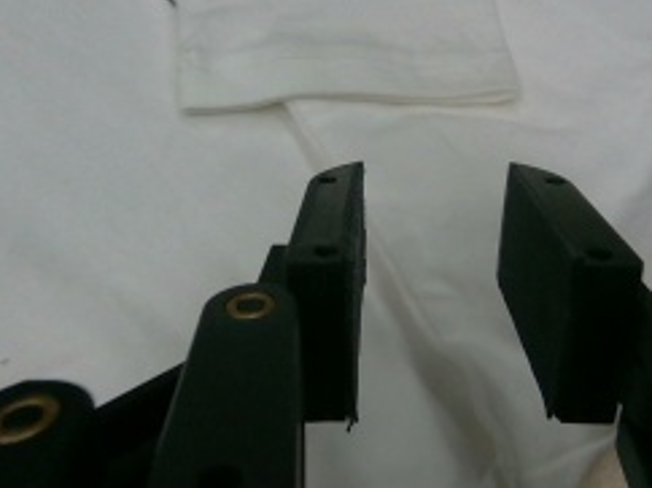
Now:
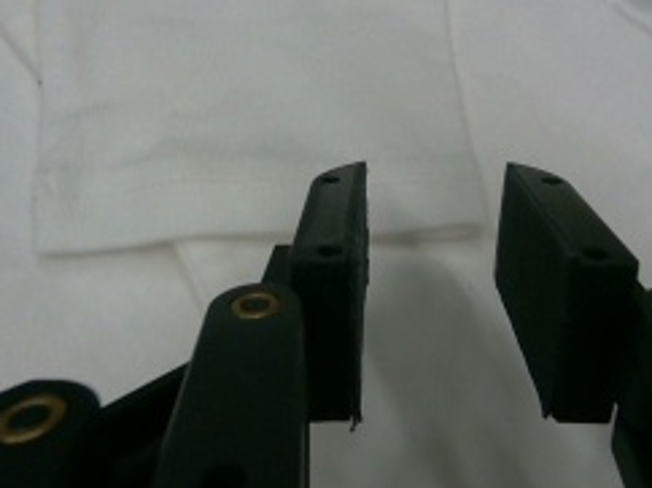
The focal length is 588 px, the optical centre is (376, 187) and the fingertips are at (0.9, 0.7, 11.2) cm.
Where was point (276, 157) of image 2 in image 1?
[360, 44]
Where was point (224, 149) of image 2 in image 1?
[320, 39]
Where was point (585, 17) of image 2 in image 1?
out of view
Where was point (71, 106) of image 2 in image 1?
[200, 8]
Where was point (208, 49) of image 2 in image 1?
out of view
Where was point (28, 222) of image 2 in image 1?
[171, 90]
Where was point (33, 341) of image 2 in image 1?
[181, 168]
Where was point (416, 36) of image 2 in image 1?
out of view
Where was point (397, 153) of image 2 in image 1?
[449, 47]
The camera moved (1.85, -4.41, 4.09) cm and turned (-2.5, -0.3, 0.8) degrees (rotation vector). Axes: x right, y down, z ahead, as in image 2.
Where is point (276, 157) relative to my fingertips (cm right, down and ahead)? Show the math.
Match in image 1: (360, 44)
Lens distortion: small
Without the rotation = (360, 44) rotated by (2.5, 0.3, -0.8) degrees = (361, 17)
Parallax in y = 17 − 157 = -140 px
Pixels from centre = 17 − 187 = -170 px
Depth = (focal length × move down − pixels from centre × move ahead) ÷ parallax = (588 × (-4.41) − (-170) × 4.09) ÷ (-140) = (-2593.08 − (-695.3)) ÷ (-140) = -1897.78 ÷ (-140) = 13.6 cm
Right of the camera = (x − centre x) × depth ÷ focal length = (276 − 376) × 13.6 ÷ 588 = -2.3 cm
Down from the camera = (y − centre y) × depth ÷ focal length = (157 − 187) × 13.6 ÷ 588 = -0.7 cm
From the fingertips = (right, down, depth) − fingertips = (-2.3, -0.7, 13.6) − (0.9, 0.7, 11.2) = (-3.2, -1.4, 2.4) cm
Between the fingers? no
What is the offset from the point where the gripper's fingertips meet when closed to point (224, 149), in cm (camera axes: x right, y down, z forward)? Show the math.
Match in image 1: (320, 39)
Lens distortion: small
Without the rotation = (320, 39) rotated by (2.5, 0.3, -0.8) degrees = (320, 12)
Parallax in y = 12 − 149 = -137 px
Pixels from centre = 12 − 187 = -175 px
Depth = (focal length × move down − pixels from centre × move ahead) ÷ parallax = (588 × (-4.41) − (-175) × 4.09) ÷ (-137) = (-2593.08 − (-715.75)) ÷ (-137) = -1877.33 ÷ (-137) = 13.7 cm
Right of the camera = (x − centre x) × depth ÷ focal length = (224 − 376) × 13.7 ÷ 588 = -3.5 cm
Down from the camera = (y − centre y) × depth ÷ focal length = (149 − 187) × 13.7 ÷ 588 = -0.9 cm
From the fingertips = (right, down, depth) − fingertips = (-3.5, -0.9, 13.7) − (0.9, 0.7, 11.2) = (-4.4, -1.6, 2.5) cm
Between the fingers? no
